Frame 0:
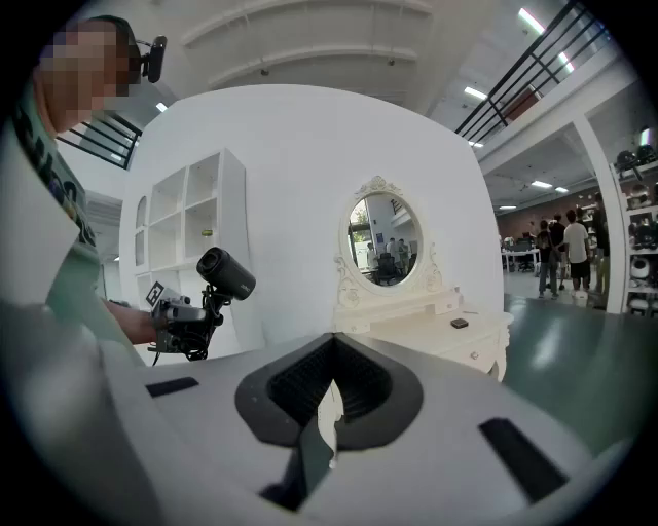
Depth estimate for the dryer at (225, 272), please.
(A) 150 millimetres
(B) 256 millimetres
(B) 256 millimetres
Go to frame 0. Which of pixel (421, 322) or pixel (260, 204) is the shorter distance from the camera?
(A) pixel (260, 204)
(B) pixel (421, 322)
(B) pixel (421, 322)
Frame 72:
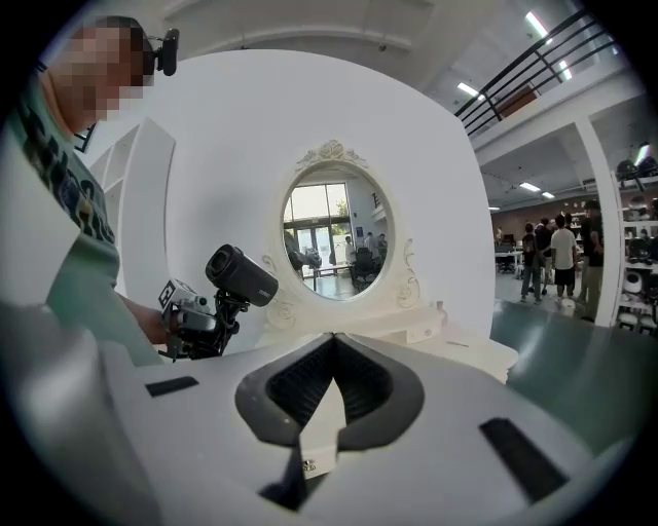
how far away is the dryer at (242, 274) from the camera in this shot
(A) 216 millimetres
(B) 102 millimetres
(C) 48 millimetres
(A) 216 millimetres
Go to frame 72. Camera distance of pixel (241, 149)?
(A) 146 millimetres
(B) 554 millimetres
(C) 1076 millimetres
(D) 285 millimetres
(B) 554 millimetres
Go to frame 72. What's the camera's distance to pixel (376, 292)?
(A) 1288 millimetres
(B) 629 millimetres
(B) 629 millimetres
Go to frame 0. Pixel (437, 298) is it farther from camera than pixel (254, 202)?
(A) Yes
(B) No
(B) No
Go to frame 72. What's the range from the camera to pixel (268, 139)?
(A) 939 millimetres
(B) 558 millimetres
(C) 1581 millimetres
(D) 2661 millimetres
(B) 558 millimetres
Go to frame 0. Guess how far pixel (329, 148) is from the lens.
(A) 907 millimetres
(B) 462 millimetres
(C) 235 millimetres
(A) 907 millimetres
